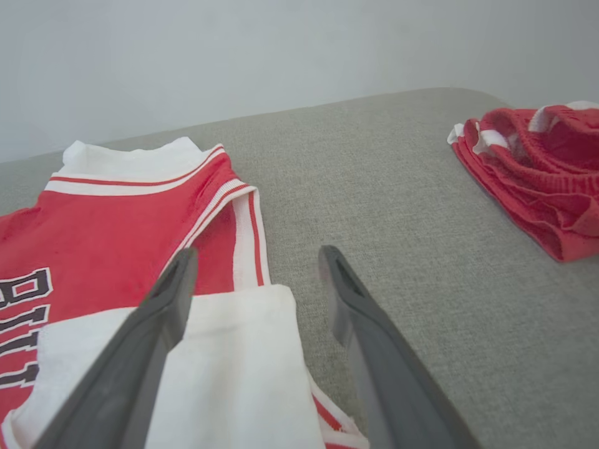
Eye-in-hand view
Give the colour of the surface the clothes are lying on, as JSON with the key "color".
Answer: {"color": "grey"}
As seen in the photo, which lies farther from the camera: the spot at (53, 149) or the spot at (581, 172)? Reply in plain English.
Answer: The spot at (53, 149) lies farther out.
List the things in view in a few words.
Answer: red and white jersey, crumpled red cloth item, two gripper fingers, grey surface, pale wall
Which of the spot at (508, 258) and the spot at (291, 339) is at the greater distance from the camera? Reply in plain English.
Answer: It's the spot at (508, 258).
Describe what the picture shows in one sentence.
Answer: A gripper with two dark fingers is poised over a partly folded red and white jersey on a grey surface, with a crumpled red and white cloth item off to the right.
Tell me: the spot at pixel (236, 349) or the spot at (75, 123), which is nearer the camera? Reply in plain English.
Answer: the spot at pixel (236, 349)
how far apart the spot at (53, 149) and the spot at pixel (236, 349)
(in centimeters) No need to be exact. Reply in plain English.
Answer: It comes to 66 cm.
